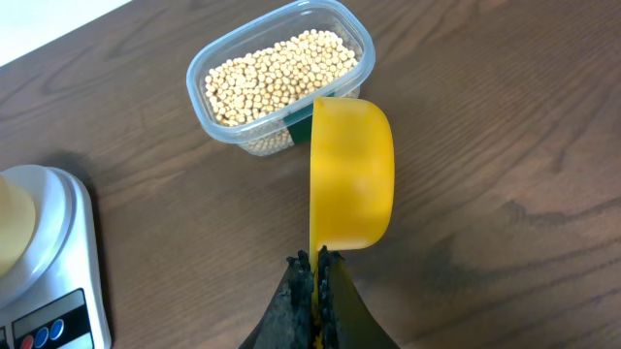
What horizontal-and-vertical displacement aligns the gripper with the yellow scoop at (351, 174)?
A: 1.4 cm to the right / 2.8 cm up
B: 1.4 cm to the right / 2.8 cm down
A
Is the soybeans at (277, 72) left or right of the robot hand?
A: right
B: left
B
Ignoring left-right and up-down, how far ahead of the fingers along the gripper's axis is the soybeans at (277, 72)?
A: 15.9 cm
B: 48.3 cm
C: 23.1 cm
D: 33.4 cm
C
Does pointing the jaws straight at the soybeans at (277, 72) require an upward or a downward shift in the gripper camera image?
A: down
B: up
B
